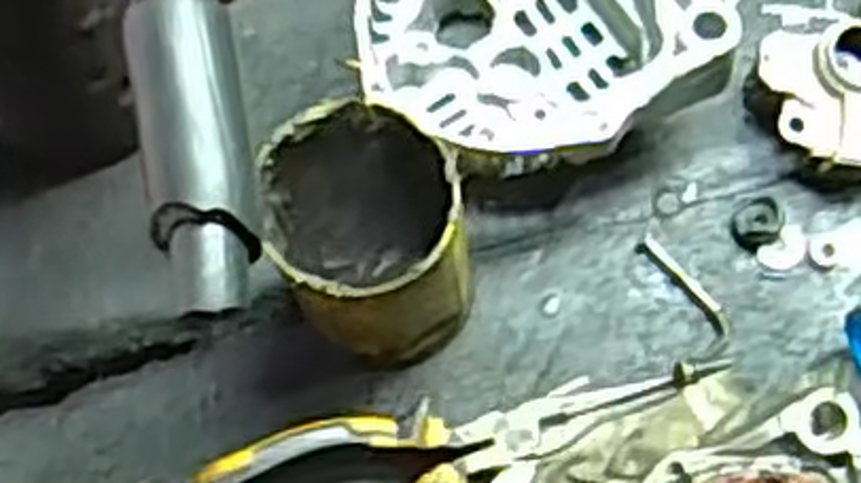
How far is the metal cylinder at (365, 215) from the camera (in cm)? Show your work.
Edges: (361, 97), (363, 363)
True span ≈ 10.4 cm
Span in pixels = sqrt((363 - 361)^2 + (363 - 97)^2) = 266 px
Focal length ≈ 1380 px
Depth = focal length * true span / span in pixels = 1380 * 10.4 / 266 = 54.0 cm
